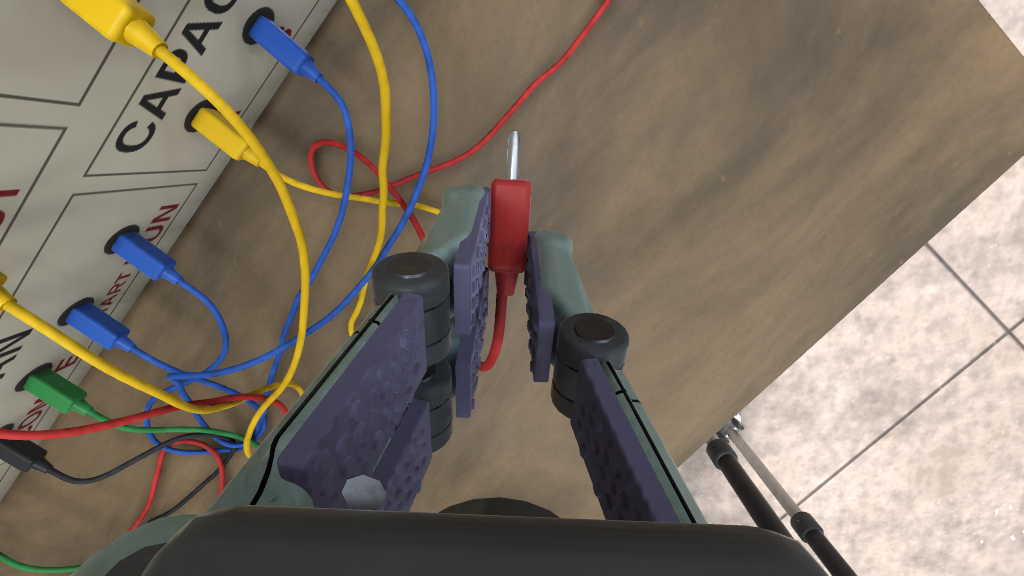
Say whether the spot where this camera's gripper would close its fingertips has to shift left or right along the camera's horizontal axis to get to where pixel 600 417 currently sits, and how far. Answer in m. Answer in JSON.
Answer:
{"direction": "right", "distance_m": 0.017}

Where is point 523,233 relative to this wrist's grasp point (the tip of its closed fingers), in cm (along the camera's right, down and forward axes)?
(0.5, -1.5, 0.7)

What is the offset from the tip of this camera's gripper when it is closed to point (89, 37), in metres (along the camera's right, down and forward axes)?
(-0.143, -0.084, 0.028)

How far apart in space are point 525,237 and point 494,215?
0.011 m

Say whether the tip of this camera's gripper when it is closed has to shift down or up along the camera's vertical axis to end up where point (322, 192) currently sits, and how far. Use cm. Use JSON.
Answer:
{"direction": "up", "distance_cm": 5.2}

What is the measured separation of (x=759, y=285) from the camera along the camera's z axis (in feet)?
1.067

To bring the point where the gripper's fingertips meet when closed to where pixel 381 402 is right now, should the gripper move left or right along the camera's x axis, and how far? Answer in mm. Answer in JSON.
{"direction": "left", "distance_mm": 19}

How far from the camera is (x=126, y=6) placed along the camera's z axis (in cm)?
13.2

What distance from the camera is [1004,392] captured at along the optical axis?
1.276m

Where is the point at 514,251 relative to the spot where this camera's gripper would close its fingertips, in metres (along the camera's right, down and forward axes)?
(0.002, -0.010, 0.009)

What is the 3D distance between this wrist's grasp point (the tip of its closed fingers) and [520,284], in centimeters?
19.2

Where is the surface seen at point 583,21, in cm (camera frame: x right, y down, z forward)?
(4.3, -15.9, 28.1)

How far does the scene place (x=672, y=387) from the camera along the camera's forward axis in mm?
346

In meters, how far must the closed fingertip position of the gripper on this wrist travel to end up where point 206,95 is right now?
0.109

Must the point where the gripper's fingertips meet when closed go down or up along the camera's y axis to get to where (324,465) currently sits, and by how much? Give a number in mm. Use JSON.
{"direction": "down", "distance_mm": 23}

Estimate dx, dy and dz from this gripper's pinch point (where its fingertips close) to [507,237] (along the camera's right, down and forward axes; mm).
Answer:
(0, -14, 8)

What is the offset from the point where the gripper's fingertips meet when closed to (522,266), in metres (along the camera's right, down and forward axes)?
(0.005, -0.005, 0.010)

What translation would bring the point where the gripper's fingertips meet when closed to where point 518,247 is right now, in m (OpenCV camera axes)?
(0.004, -0.011, 0.008)

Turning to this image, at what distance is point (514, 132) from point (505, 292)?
4.8cm
